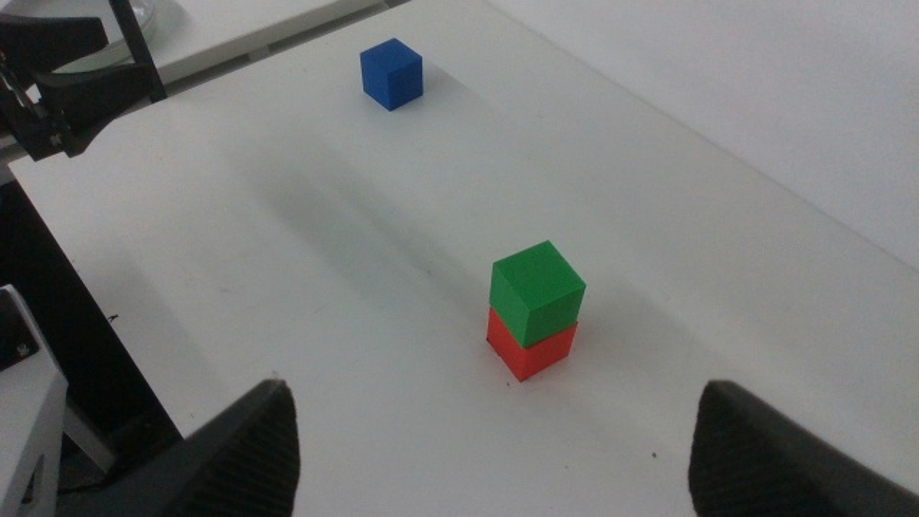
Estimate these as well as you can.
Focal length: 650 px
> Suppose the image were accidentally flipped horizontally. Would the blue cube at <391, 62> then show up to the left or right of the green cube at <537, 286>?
right
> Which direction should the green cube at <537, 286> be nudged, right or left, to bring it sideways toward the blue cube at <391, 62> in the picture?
left
